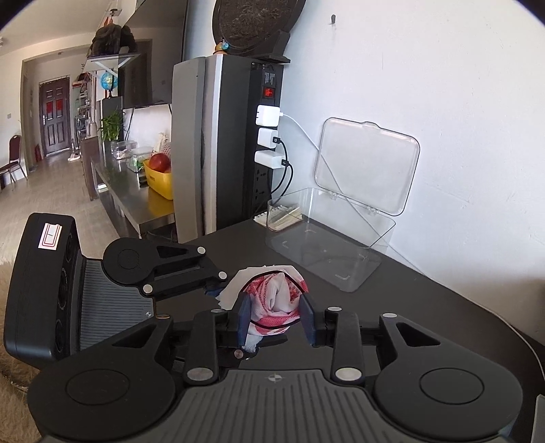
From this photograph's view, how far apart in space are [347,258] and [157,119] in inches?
55.82

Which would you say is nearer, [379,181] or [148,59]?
[379,181]

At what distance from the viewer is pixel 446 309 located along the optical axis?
1.402 ft

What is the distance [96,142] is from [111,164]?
0.772 meters

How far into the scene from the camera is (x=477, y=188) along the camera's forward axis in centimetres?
38.9

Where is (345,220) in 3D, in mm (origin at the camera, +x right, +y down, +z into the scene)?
(182, -46, 649)

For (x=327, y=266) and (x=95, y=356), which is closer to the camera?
(x=95, y=356)

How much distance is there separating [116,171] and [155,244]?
5.257 feet

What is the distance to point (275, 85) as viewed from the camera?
56.6cm

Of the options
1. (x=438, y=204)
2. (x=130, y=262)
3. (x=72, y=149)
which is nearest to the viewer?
(x=130, y=262)

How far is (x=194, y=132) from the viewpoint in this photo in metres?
0.591

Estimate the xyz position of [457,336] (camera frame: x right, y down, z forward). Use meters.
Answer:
(0.346, 0.188, 0.364)

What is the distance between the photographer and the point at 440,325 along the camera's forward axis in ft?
1.283

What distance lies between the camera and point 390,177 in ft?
1.723

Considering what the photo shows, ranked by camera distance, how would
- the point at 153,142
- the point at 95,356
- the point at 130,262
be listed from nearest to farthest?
the point at 95,356 < the point at 130,262 < the point at 153,142

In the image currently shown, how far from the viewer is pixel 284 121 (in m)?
0.670

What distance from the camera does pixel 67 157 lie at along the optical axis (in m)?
4.020

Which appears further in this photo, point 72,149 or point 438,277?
point 72,149

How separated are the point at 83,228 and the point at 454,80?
2.519 meters

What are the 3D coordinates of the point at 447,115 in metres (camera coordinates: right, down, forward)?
(0.349, -0.248, 0.383)

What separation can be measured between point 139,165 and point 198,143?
0.945 meters

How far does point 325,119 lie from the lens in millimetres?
588

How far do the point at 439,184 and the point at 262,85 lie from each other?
472 mm
